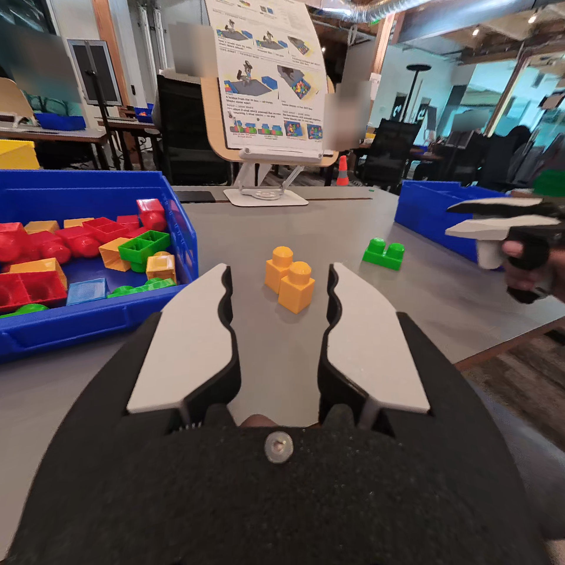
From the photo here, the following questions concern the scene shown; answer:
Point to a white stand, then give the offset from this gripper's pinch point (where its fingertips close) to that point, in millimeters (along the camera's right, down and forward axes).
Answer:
[265, 195], offset (-48, -245, 551)

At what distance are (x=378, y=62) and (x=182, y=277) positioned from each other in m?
6.45

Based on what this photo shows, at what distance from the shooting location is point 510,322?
1.057 ft

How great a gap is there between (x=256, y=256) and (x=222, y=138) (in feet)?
1.00

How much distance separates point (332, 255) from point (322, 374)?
382 mm

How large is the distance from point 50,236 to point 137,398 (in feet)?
1.29

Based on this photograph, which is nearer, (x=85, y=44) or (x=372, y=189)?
(x=372, y=189)

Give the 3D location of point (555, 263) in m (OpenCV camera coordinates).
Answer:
(0.298, -0.020, 0.259)

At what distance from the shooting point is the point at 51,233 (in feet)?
1.08

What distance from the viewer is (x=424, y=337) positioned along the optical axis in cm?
8.0

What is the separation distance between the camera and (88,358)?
21.7cm

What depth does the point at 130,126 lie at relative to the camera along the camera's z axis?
1.88 m

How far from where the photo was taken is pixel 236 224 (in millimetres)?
519

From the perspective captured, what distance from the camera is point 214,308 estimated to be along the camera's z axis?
0.09 meters

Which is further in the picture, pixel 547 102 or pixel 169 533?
pixel 547 102

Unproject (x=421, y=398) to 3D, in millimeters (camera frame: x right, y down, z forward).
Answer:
(36, 30, 62)

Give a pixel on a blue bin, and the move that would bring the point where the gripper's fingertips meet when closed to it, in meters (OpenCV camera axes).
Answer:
(91, 324), offset (-0.163, 0.046, 0.061)

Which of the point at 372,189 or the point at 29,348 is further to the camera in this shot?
the point at 372,189

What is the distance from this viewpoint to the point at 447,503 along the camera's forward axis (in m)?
0.04

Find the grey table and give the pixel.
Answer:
(397, 305)

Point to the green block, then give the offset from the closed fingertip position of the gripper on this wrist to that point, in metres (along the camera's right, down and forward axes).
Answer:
(384,254), offset (0.184, -0.042, 0.283)
